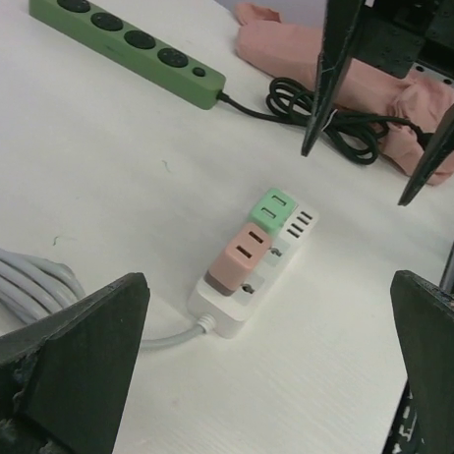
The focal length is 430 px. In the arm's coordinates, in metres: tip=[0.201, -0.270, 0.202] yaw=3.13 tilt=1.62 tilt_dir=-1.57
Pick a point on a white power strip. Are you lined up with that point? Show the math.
White power strip: at (232, 309)
Where the gripper would land, going straight down: (178, 437)
Error right in the image ≈ 0.023 m
Error up in the image ≈ 0.085 m
Image right, in the arm's axes = (cos(yaw), sin(yaw)) = (cos(3.13), sin(3.13)) = (-1.000, 0.012)
Image up, in the arm's axes = (-sin(yaw), cos(yaw)) = (-0.012, -1.000)
Move = error right × image right + error up × image up = 0.023 × (-1.000, 0.012) + 0.085 × (-0.012, -1.000) = (-0.024, -0.085) m
Goal = tip + move = (0.201, -0.270) + (-0.024, -0.085) = (0.177, -0.355) m
Length of the move = √((-0.024)² + (-0.085)²) = 0.088 m
Lined up (within 0.02 m)? 0.088 ≥ 0.02, so no
